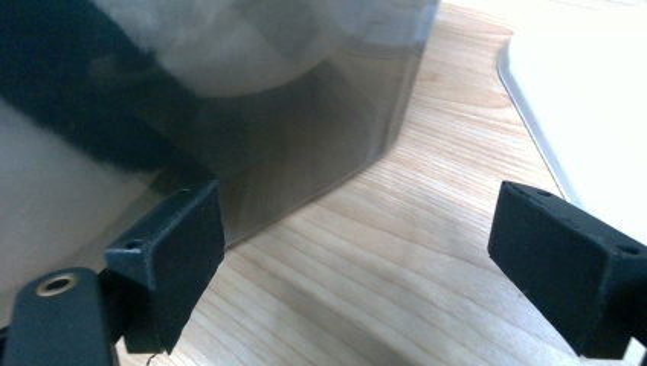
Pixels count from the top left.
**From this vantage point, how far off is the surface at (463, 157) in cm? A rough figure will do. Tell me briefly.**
Looks like 16cm.

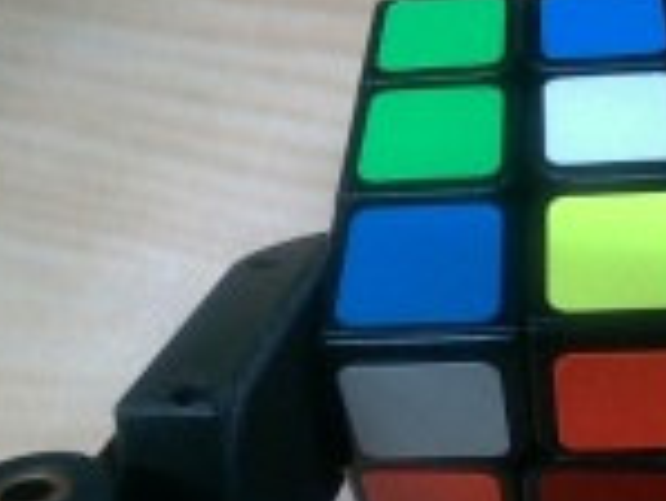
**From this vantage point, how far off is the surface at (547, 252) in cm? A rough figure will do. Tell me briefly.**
Looks like 8cm.

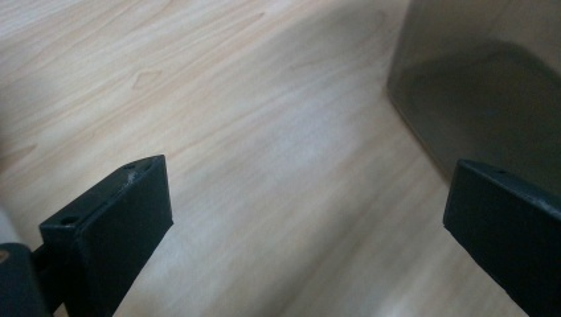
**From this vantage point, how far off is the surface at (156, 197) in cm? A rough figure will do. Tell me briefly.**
Looks like 8cm.

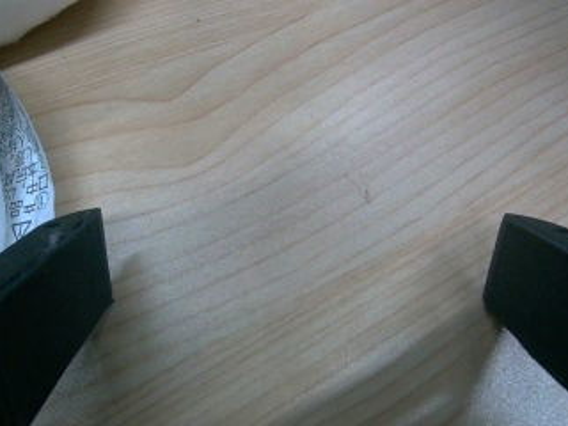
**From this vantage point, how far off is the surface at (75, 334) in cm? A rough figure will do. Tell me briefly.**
Looks like 7cm.

